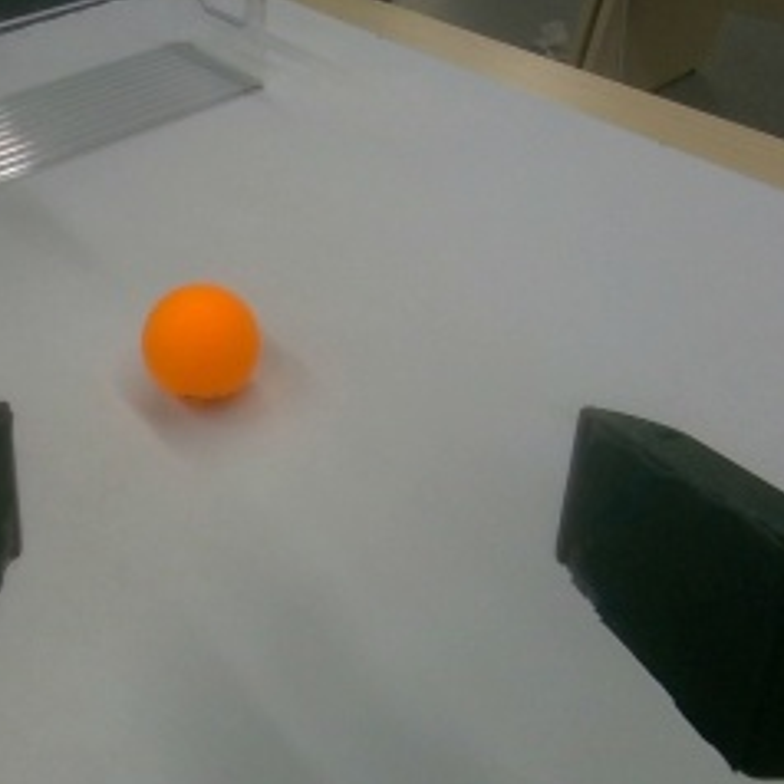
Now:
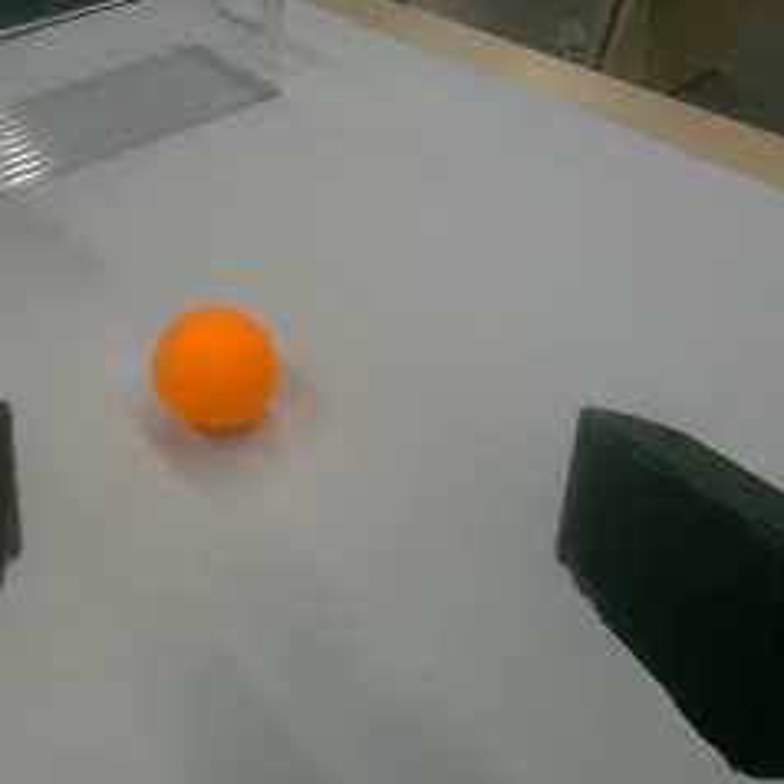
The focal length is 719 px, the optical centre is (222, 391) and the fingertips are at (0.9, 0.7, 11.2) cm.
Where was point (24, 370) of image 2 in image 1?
[18, 350]
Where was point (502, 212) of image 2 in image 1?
[482, 199]
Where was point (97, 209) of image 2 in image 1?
[86, 196]
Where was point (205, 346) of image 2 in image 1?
[192, 321]
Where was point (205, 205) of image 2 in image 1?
[192, 194]
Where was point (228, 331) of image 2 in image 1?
[214, 306]
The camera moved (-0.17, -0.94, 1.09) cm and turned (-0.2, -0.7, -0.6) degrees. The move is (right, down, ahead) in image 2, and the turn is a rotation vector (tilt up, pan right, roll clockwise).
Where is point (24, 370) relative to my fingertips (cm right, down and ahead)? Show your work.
Match in image 1: (18, 350)
Lens distortion: small
With the camera's turn undone = (18, 350) rotated by (0.2, 0.7, 0.6) degrees = (28, 346)
Disparity in y = 346 - 370 = -24 px
Pixels from centre = 346 - 391 = -45 px
Depth = (focal length * move down - pixels from centre * move ahead) / disparity = (719 * (-0.94) - (-45) * 1.09) / (-24) = (-675.86 - (-49.05)) / (-24) = -626.81 / (-24) = 26.1 cm
Right of the camera = (x - centre x) * depth / focal length = (24 - 222) * 26.1 / 719 = -7.2 cm
Down from the camera = (y - centre y) * depth / focal length = (370 - 391) * 26.1 / 719 = -0.8 cm
From the fingertips = (right, down, depth) - fingertips = (-7.2, -0.8, 26.1) - (0.9, 0.7, 11.2) = (-8.1, -1.5, 14.9) cm
Between the fingers? no
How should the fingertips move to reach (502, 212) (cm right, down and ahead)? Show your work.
Match in image 1: (482, 199)
Lens distortion: small
With the camera's turn undone = (482, 199) rotated by (0.2, 0.7, 0.6) degrees = (494, 198)
Disparity in y = 198 - 212 = -14 px
Pixels from centre = 198 - 391 = -193 px
Depth = (focal length * move down - pixels from centre * move ahead) / disparity = (719 * (-0.94) - (-193) * 1.09) / (-14) = (-675.86 - (-210.37)) / (-14) = -465.49 / (-14) = 33.2 cm
Right of the camera = (x - centre x) * depth / focal length = (502 - 222) * 33.2 / 719 = 12.9 cm
Down from the camera = (y - centre y) * depth / focal length = (212 - 391) * 33.2 / 719 = -8.3 cm
From the fingertips = (right, down, depth) - fingertips = (12.9, -8.3, 33.2) - (0.9, 0.7, 11.2) = (12.0, -9.0, 22.0) cm
Between the fingers? no
